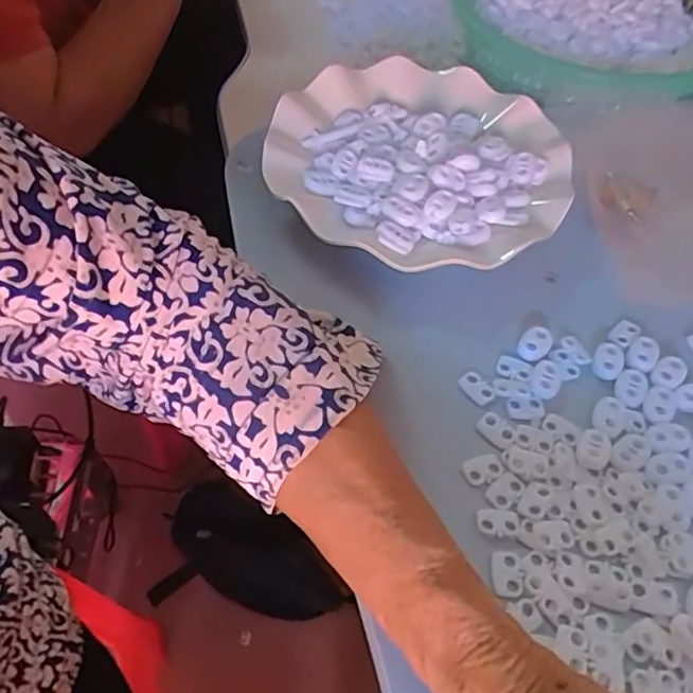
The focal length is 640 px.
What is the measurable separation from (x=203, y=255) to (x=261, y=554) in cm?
74.8

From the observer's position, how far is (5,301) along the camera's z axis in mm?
231

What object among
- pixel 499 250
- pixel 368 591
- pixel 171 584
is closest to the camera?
pixel 368 591

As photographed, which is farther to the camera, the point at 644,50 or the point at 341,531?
the point at 644,50

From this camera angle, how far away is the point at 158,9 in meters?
0.611

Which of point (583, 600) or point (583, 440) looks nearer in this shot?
point (583, 600)

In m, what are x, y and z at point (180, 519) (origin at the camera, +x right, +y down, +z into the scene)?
(-0.263, 0.274, 1.007)

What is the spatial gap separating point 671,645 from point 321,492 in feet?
0.499

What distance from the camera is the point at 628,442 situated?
0.305m

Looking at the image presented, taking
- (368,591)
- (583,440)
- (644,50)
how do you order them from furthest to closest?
(644,50)
(583,440)
(368,591)

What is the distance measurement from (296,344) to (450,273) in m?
0.114

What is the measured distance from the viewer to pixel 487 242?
35.5cm

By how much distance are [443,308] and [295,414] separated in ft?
0.407

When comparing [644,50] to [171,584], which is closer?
[644,50]

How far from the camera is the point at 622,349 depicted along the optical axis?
34.2 cm

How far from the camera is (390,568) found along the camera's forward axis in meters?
0.226

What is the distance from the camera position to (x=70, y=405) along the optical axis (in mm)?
933

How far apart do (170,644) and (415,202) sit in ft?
2.682

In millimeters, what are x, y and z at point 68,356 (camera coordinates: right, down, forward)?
(-119, 4, 273)

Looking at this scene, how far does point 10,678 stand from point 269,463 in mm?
202

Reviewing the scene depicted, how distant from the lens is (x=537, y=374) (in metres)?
0.326

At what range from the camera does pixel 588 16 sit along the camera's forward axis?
538 millimetres

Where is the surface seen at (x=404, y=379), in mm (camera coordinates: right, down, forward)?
(29, 17, 325)
